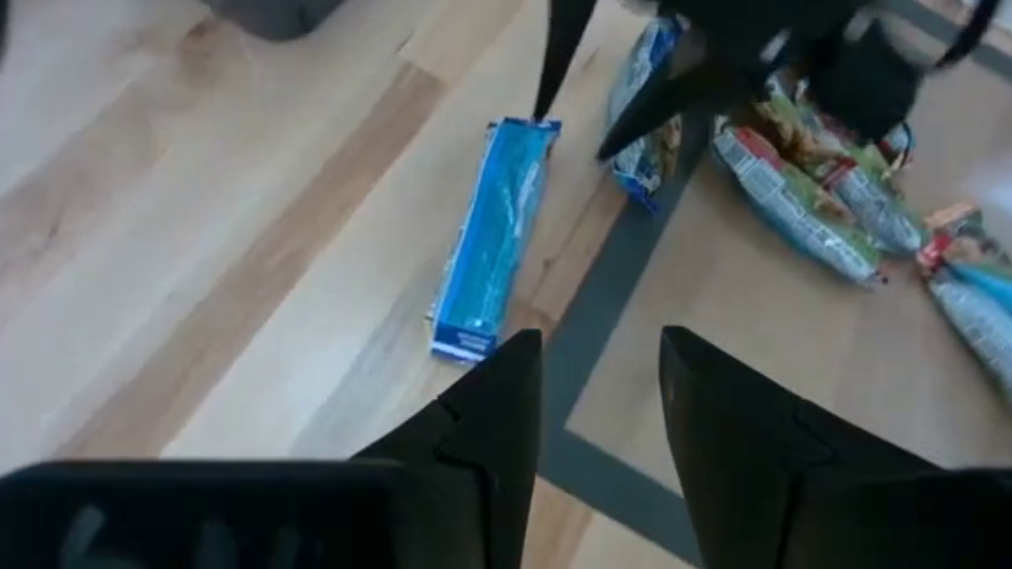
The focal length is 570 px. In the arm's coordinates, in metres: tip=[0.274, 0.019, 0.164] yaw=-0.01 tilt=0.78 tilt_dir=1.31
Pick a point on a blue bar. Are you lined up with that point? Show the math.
Blue bar: at (488, 235)
Going straight down, the gripper lands at: (490, 440)
Offset right in the picture: about -0.008 m
Offset up in the picture: about 0.091 m
Picture right, in the arm's axes = (cos(yaw), sin(yaw)) = (cos(-0.01), sin(-0.01)) = (1.000, -0.010)
Picture up, in the arm's axes = (-sin(yaw), cos(yaw)) = (0.010, 1.000)
Move = offset right * picture right + offset up * picture up = -0.008 * (1.000, -0.010) + 0.091 * (0.010, 1.000) = (-0.007, 0.091) m
Goal = tip + move = (0.274, 0.019) + (-0.007, 0.091) = (0.267, 0.110) m
Length of the move = sqrt((-0.007)^2 + 0.091^2) = 0.091 m
Lined up (within 0.02 m)? 0.091 >= 0.02, so no
